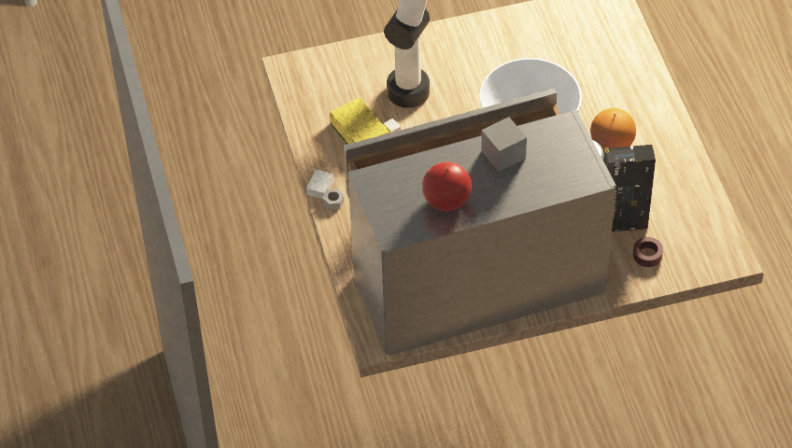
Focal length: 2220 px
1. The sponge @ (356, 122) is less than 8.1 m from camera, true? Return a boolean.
true
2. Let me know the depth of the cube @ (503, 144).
~3.47 m
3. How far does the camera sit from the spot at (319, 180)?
~3.84 m
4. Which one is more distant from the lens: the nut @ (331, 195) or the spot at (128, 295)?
the spot at (128, 295)
